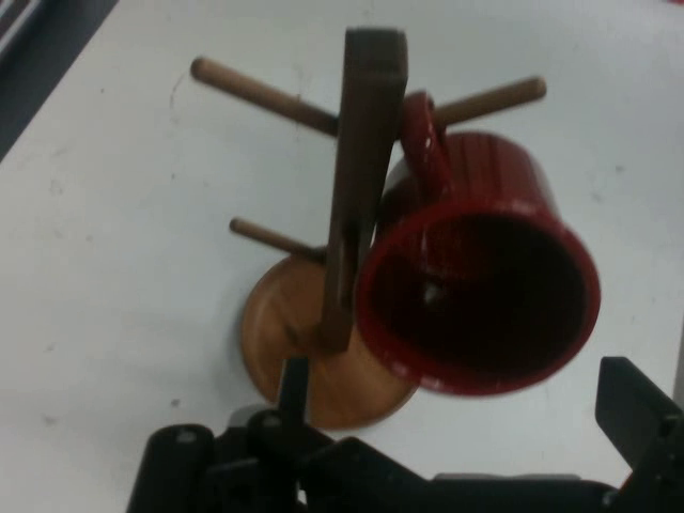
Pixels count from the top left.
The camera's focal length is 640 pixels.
1. How far away from the viewer does the spot at pixel 327,118 sit in inches? Roughly is fine. Answer in JSON.
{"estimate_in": 10}
2. How far away from the viewer does the spot at pixel 374,129 sit in inches? Roughly is fine. Answer in JSON.
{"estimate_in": 10}
3. How far away from the viewer does the spot at pixel 185,127 sit in inches? Roughly is fine. Answer in JSON.
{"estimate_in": 24}
4. How far away from the viewer does the spot at pixel 18,216 sit in inches? Roughly is fine. Answer in JSON.
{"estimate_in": 22}
5. How far away from the viewer does the spot at pixel 70,288 sit in inches? Roughly is fine. Answer in JSON.
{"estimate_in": 21}
6. How far away from the viewer does the spot at pixel 110,243 sit in inches? Roughly is fine. Answer in JSON.
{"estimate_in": 22}
7. Given 10 in, is the spot at pixel 538,48 nearer the camera than that? Answer in JSON.
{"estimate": false}
